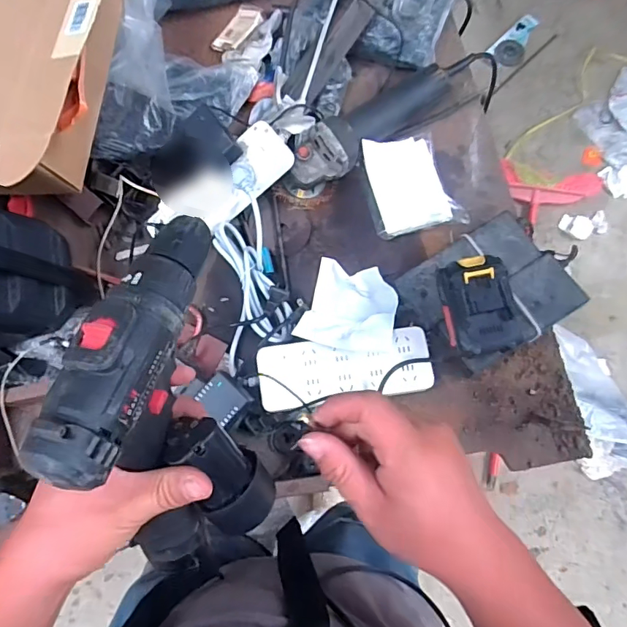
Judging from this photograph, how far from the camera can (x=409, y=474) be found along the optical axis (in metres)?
0.269

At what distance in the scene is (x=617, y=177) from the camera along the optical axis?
1.343 m

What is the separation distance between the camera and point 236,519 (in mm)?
321

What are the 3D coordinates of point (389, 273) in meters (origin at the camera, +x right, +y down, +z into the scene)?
(0.108, -0.056, 0.678)

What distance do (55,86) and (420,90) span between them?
0.468m

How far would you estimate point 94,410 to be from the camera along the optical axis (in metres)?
0.249

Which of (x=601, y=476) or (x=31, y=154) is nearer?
(x=31, y=154)

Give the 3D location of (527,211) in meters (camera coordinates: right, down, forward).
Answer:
(0.612, -0.291, 1.370)

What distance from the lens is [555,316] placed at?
1.978 feet

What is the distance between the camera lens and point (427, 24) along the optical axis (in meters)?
0.708

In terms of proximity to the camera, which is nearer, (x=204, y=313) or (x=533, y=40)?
(x=204, y=313)

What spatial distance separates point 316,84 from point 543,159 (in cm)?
96.2

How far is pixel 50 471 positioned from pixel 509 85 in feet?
5.316

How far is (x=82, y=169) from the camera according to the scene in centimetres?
68.2

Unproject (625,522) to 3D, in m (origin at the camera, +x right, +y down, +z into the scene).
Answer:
(0.809, 0.542, 1.247)

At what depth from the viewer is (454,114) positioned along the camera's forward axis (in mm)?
719

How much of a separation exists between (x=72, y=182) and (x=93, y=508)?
1.729ft

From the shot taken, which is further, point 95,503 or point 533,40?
point 533,40

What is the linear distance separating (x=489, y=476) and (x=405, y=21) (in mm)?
1096

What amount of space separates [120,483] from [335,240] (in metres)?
0.485

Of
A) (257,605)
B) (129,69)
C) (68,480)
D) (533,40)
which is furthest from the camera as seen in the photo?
(533,40)

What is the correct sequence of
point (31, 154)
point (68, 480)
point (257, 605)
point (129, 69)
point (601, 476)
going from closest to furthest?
1. point (68, 480)
2. point (257, 605)
3. point (31, 154)
4. point (129, 69)
5. point (601, 476)

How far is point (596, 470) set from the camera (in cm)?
127.0
